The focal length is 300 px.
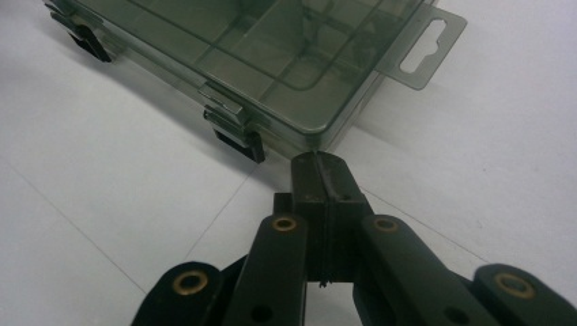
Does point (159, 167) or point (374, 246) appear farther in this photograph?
point (159, 167)

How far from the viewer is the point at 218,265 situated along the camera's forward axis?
13.1 centimetres

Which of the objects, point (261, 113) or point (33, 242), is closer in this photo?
point (261, 113)

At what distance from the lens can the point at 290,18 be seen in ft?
0.45

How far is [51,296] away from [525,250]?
20.7cm

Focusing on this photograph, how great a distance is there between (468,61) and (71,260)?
0.22 m

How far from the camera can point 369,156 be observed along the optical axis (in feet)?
0.47

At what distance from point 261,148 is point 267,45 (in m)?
0.05

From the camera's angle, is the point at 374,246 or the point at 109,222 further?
the point at 109,222

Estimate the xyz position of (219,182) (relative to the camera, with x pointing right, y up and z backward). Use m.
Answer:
(-0.033, -0.010, -0.145)

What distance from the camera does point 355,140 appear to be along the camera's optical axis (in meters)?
0.15

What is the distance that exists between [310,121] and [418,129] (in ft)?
0.24

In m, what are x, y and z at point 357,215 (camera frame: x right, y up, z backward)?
(0.018, -0.014, -0.077)

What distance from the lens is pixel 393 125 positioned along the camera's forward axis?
5.77 inches

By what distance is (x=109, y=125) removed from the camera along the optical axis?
0.537 ft

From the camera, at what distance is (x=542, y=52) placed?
0.15 meters

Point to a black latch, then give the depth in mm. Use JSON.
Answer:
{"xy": [238, 140], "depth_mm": 125}

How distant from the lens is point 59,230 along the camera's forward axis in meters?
0.14
